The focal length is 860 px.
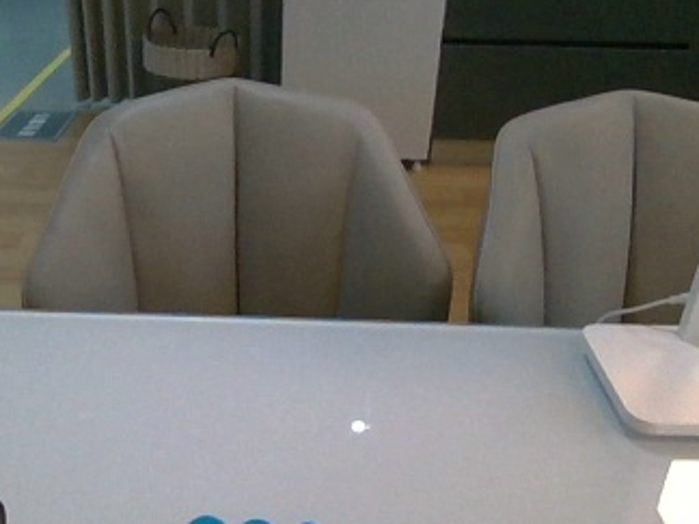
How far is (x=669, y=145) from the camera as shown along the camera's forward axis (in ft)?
3.44

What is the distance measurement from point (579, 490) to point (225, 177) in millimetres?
537

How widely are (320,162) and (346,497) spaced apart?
0.45m

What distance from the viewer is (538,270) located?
98.3cm

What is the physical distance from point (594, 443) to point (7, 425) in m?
0.49

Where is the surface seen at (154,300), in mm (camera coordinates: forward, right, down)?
(1013, -233, 46)

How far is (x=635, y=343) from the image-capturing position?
0.84 meters

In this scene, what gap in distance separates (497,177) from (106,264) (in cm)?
45.2

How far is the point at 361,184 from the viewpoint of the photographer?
980mm

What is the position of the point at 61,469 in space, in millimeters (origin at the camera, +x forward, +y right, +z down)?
(651, -227, 163)

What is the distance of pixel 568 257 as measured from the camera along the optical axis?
101.1 cm

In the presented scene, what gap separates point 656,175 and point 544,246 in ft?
0.55

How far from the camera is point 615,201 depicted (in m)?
1.04

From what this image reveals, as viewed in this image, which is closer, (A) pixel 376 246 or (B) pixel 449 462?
(B) pixel 449 462

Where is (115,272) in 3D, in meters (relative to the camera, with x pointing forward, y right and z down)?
(0.973, -0.268, 0.012)

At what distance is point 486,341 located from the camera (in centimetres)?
87.4

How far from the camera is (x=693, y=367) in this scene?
81.1 centimetres

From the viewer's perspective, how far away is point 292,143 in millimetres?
988

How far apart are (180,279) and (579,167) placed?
0.48 m
